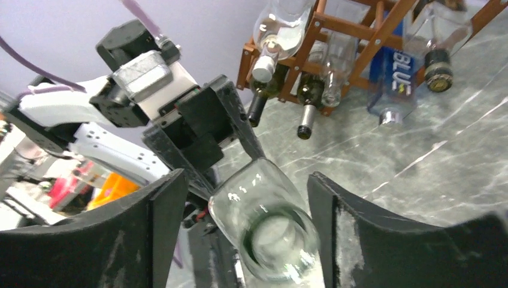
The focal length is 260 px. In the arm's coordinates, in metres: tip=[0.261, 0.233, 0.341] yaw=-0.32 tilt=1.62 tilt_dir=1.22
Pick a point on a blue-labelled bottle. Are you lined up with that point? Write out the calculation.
Blue-labelled bottle: pixel (392, 72)
Where the gripper would land if lowered vertically: below the image
Gap right in the image ≈ 0.133 m
Gap up in the image ≈ 0.300 m
Image right, in the arm's axes = (cos(yaw), sin(yaw)) = (cos(-0.32), sin(-0.32)) = (0.949, -0.315)
Image up, in the arm's axes = (-sin(yaw), cos(yaw)) = (0.315, 0.949)
Move = gap right × image right + gap up × image up = 0.133 × (0.949, -0.315) + 0.300 × (0.315, 0.949) = (0.221, 0.243) m
New position = tip + move = (0.261, 0.233) + (0.221, 0.243) = (0.482, 0.476) m
Distance to move = √(0.221² + 0.243²) = 0.328 m
Lined up (within 0.02 m)? 0.328 ≥ 0.02, so no
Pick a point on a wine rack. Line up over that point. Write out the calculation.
Wine rack: pixel (353, 27)
Where the gripper would land if lowered vertically: below the image
Gap right in the image ≈ 0.105 m
Gap up in the image ≈ 0.339 m
Image right, in the arm's axes = (cos(yaw), sin(yaw)) = (cos(-0.32), sin(-0.32)) = (0.949, -0.315)
Image up, in the arm's axes = (-sin(yaw), cos(yaw)) = (0.315, 0.949)
Move = gap right × image right + gap up × image up = 0.105 × (0.949, -0.315) + 0.339 × (0.315, 0.949) = (0.206, 0.289) m
New position = tip + move = (0.261, 0.233) + (0.206, 0.289) = (0.467, 0.522) m
Distance to move = √(0.206² + 0.289²) = 0.355 m
Lined up already (within 0.02 m)? 0.355 ≥ 0.02, so no
